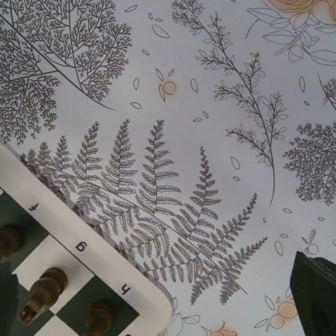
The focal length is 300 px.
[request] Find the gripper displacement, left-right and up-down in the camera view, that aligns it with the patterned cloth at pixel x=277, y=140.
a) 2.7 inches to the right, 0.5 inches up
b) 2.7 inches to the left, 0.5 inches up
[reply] a
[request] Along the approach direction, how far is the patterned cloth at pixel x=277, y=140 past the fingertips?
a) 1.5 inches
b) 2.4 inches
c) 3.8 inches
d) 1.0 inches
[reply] c
